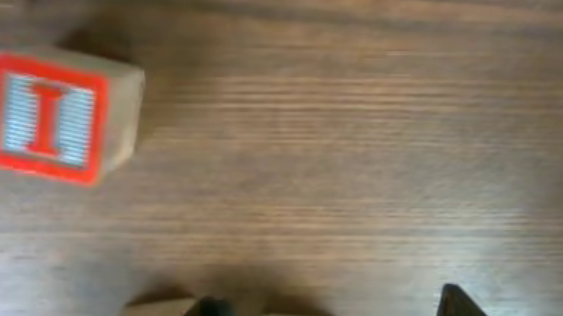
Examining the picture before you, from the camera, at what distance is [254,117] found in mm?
156

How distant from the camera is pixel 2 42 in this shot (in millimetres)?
152

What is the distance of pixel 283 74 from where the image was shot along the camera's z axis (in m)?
0.152

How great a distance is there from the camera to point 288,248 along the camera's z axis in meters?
0.167

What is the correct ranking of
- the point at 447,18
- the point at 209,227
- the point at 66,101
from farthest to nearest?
the point at 209,227
the point at 447,18
the point at 66,101

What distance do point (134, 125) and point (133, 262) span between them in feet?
0.163

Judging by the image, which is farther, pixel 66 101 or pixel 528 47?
pixel 528 47

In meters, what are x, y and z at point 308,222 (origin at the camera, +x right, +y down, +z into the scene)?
(0.010, 0.022, 0.164)

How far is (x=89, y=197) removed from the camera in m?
0.164

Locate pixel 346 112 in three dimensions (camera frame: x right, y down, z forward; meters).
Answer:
(0.021, -0.015, 0.154)

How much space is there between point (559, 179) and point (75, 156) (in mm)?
154

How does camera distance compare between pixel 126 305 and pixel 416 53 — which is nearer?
pixel 416 53

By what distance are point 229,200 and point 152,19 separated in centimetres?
6.3

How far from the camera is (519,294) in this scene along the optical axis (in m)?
0.169

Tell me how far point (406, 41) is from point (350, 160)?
0.043m

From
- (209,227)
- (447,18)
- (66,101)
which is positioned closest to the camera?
(66,101)

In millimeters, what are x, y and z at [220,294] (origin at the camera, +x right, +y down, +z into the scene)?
(-21, 49, 172)

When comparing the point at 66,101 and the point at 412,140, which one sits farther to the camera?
the point at 412,140

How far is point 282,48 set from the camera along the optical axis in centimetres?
15.0

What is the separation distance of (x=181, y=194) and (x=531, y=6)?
0.426 ft

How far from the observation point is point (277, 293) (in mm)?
172

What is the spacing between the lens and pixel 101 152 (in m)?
0.129
